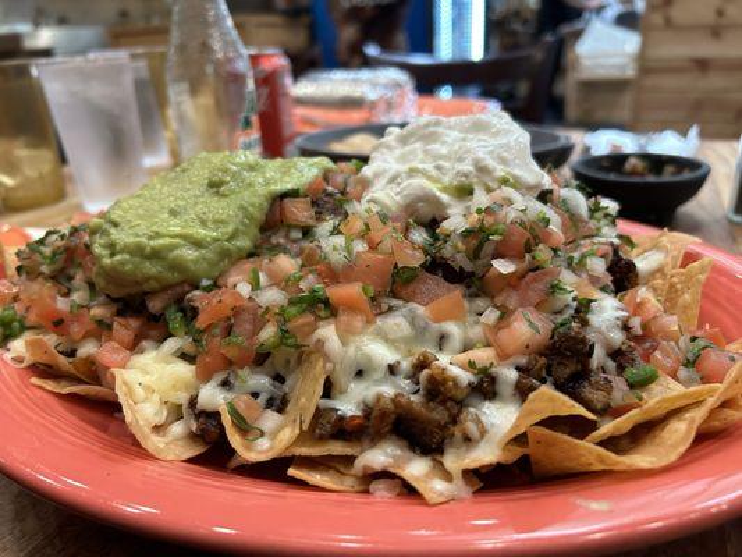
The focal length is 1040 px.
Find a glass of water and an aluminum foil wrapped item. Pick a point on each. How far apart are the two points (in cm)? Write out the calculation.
Glass of water: at (96, 124), depth ≈ 97.0 cm
Aluminum foil wrapped item: at (355, 96), depth ≈ 130.8 cm
Gap in the image plane ≈ 25.1 cm
Depth gap = 130.8 − 97.0 = 33.8 cm
Straight-line distance = √(gap in the image plane² + depth gap²) = √(25.1² + 33.8²) = 42.1 cm
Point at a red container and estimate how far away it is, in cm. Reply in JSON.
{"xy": [273, 99], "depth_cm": 105.7}
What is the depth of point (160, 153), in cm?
117.5
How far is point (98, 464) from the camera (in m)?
0.583
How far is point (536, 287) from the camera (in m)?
0.643
